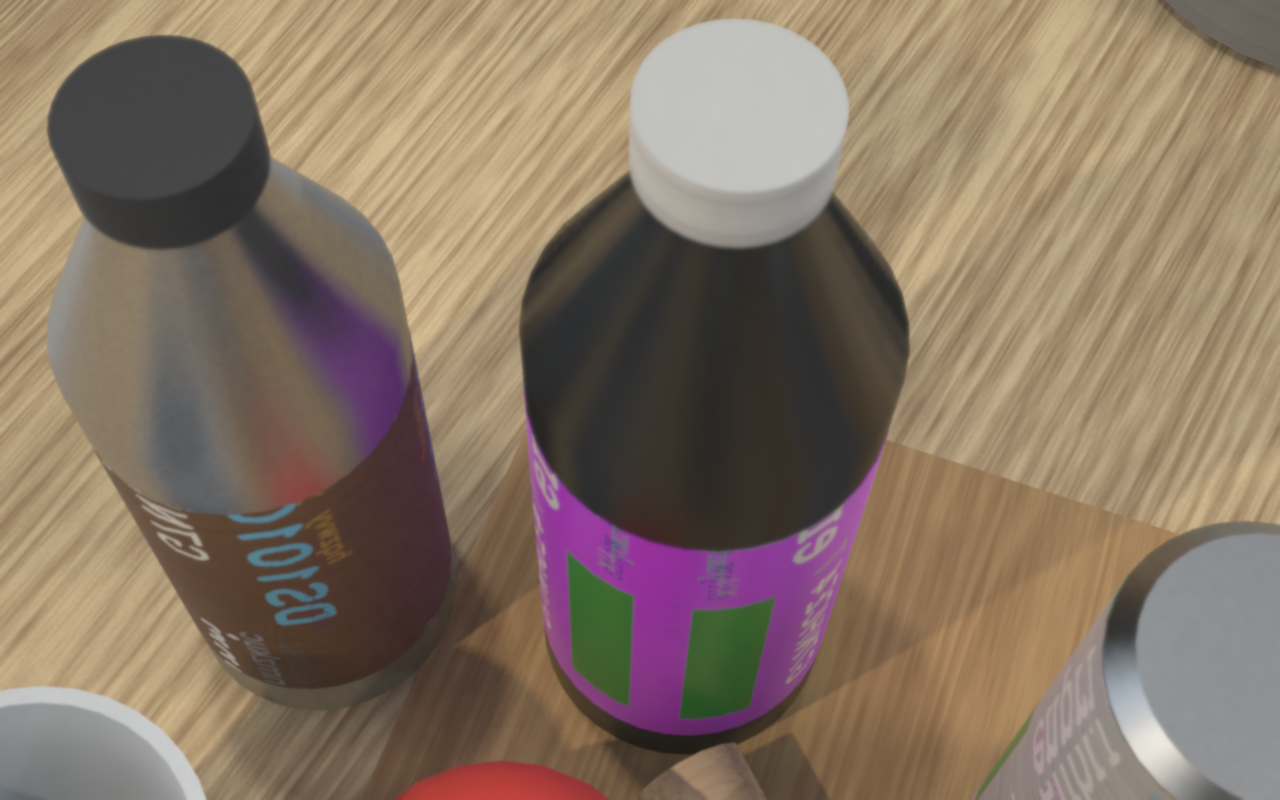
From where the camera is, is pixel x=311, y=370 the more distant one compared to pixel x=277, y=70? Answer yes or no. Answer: No.
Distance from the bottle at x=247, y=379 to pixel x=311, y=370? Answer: About 11 mm.
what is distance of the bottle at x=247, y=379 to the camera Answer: 273 mm from the camera.
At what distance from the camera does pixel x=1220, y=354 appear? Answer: I'd say 442 mm.
